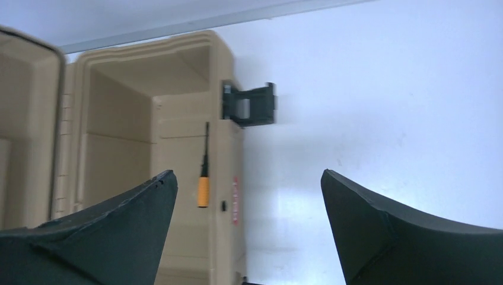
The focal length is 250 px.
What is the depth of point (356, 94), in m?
0.437
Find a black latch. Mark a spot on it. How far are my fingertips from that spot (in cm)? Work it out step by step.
Where the fingertips would meet: pixel (250, 173), depth: about 14.9 cm
Black latch: pixel (248, 106), depth: about 34.2 cm
Ahead = object depth - fingertip depth = 34.2 - 14.9 = 19.3 cm
Right of the fingertips: about -0.4 cm
Down from the fingertips: about -6.7 cm
Total distance = sqrt(ahead^2 + right^2 + down^2) = sqrt(19.3^2 + (-0.4)^2 + (-6.7)^2) = 20.4 cm
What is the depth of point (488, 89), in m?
0.392
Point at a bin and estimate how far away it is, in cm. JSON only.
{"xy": [104, 124], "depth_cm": 39.9}
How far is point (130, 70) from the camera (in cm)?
39.3
